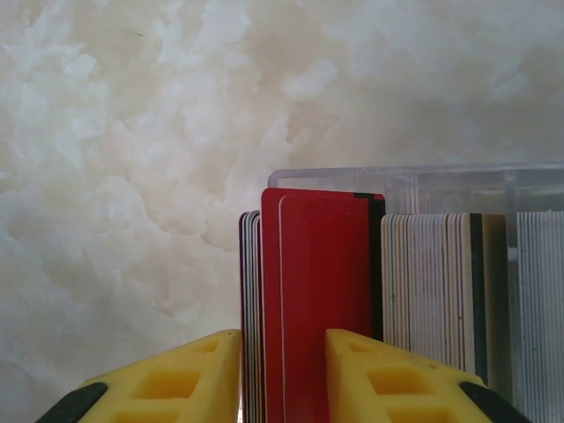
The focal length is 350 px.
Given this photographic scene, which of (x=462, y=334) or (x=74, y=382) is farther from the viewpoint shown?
(x=74, y=382)

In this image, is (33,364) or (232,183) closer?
(232,183)

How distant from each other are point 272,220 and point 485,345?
0.207 feet

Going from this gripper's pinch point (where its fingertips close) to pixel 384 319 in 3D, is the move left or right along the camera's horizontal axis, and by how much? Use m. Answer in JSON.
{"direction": "right", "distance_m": 0.028}

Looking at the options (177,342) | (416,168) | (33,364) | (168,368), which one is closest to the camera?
(168,368)

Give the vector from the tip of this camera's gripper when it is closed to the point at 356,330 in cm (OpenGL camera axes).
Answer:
(2.0, 0.3, -0.5)

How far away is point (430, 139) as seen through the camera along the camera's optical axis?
0.149m

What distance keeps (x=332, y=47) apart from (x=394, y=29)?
28mm

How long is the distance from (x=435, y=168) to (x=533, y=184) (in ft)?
0.126

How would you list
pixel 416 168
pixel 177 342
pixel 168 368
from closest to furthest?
pixel 168 368
pixel 416 168
pixel 177 342

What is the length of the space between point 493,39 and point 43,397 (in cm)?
29.3

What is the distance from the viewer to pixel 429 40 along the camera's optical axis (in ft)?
0.493

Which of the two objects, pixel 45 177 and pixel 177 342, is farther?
pixel 45 177

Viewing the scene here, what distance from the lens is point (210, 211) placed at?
0.571ft

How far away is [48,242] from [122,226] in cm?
5.2

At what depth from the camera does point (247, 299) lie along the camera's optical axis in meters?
0.094

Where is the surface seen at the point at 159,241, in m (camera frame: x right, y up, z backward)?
(-0.064, -0.014, -0.181)

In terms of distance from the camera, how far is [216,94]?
0.175 meters

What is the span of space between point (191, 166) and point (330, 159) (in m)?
0.071

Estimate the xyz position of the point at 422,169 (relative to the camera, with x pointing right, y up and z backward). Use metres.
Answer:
(0.061, 0.020, -0.151)

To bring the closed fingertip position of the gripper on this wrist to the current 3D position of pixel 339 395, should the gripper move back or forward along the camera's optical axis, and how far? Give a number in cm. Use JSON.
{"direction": "back", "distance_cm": 1.9}

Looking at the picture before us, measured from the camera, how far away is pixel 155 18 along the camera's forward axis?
0.606 feet

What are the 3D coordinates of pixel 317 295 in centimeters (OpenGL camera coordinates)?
(1.0, -2.2, -9.5)

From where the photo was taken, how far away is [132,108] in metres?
0.187

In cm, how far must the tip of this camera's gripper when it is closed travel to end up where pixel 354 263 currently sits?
3.0

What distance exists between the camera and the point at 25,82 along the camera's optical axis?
206 mm

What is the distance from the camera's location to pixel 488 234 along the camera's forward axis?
90mm
